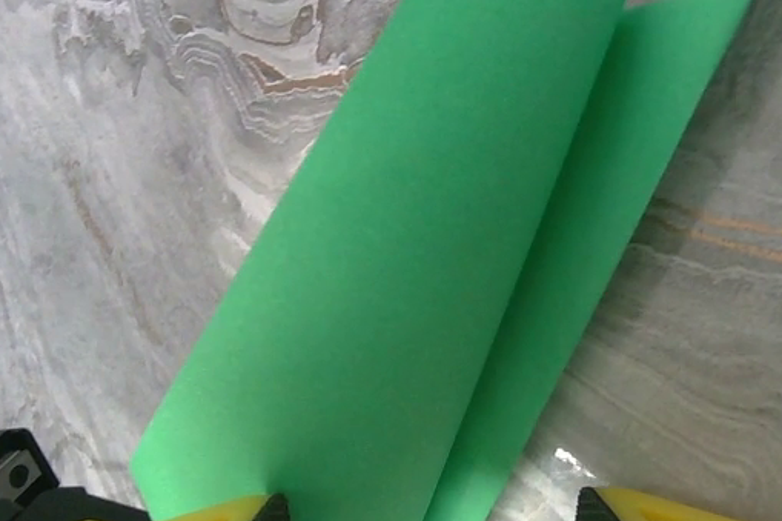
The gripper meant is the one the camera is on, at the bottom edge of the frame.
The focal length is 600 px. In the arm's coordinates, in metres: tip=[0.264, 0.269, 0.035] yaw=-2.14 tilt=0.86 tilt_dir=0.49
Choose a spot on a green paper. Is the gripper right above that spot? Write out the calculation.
Green paper: at (395, 329)
Going straight down, the gripper lands at: (508, 485)
Gap right in the image ≈ 0.002 m
Gap up in the image ≈ 0.031 m
Image right, in the arm's axes = (cos(yaw), sin(yaw)) = (cos(-2.14), sin(-2.14)) = (-0.539, -0.842)
Image up, in the arm's axes = (-sin(yaw), cos(yaw)) = (0.842, -0.539)
Move = gap right * image right + gap up * image up = 0.002 * (-0.539, -0.842) + 0.031 * (0.842, -0.539) = (0.025, -0.018) m
Target = tip + move = (0.264, 0.269) + (0.025, -0.018) = (0.289, 0.251) m
Distance to move = sqrt(0.025^2 + (-0.018)^2) = 0.031 m
Lined up (within 0.02 m)? 0.031 >= 0.02, so no
